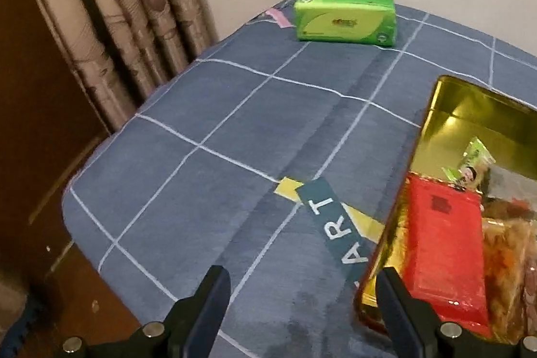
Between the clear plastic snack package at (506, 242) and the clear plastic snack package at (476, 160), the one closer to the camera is the clear plastic snack package at (506, 242).
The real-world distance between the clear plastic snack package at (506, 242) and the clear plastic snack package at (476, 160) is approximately 105 mm.
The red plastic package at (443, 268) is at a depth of 148 mm.
